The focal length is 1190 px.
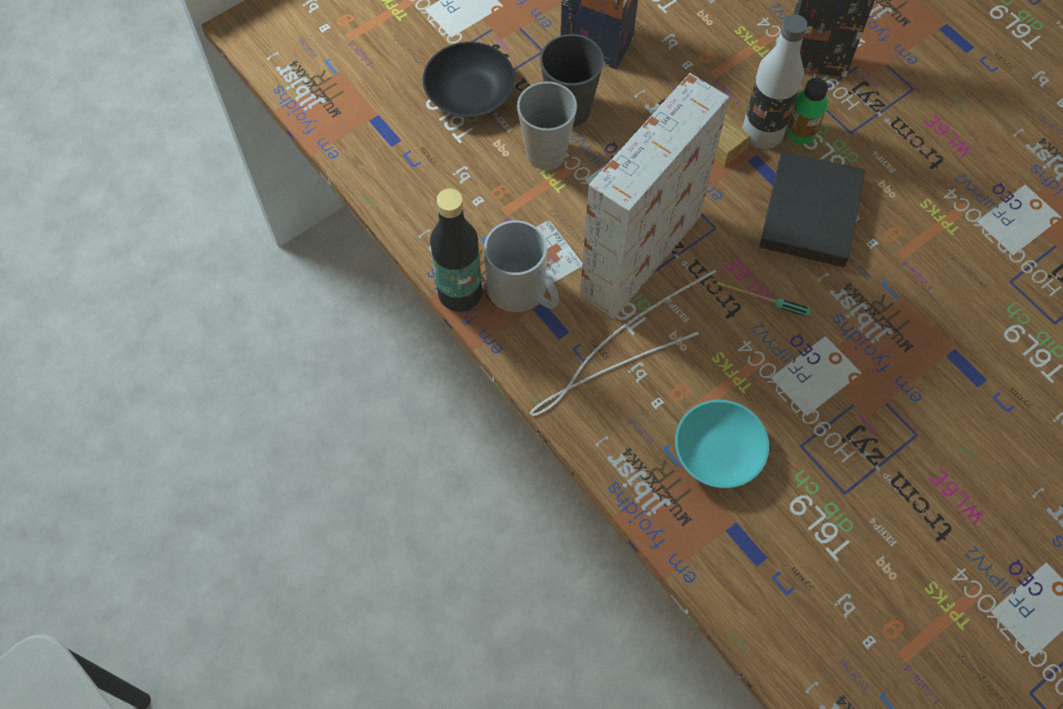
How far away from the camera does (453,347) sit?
2303mm

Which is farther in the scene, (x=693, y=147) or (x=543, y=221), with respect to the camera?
(x=543, y=221)

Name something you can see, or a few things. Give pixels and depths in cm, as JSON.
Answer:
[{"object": "box", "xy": [812, 208], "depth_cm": 163.6}, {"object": "bowl", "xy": [722, 443], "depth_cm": 151.4}]

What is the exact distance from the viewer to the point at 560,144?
1.632 m

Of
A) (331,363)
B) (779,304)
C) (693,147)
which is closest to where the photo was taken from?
(693,147)

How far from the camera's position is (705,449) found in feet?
4.956

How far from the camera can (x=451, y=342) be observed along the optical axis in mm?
2308

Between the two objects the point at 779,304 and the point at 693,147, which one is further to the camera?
the point at 779,304

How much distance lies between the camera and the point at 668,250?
162.0 cm

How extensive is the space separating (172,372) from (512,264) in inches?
37.21

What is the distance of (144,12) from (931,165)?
1785mm

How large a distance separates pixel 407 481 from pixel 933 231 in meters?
1.033

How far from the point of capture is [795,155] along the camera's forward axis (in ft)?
5.487

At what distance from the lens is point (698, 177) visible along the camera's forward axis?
1.515m

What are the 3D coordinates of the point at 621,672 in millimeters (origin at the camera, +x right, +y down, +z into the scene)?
(154, 545, 2043)

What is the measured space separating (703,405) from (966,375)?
354mm

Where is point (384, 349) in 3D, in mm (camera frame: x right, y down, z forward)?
(-284, -10, 2302)

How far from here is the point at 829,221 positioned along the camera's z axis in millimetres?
1628
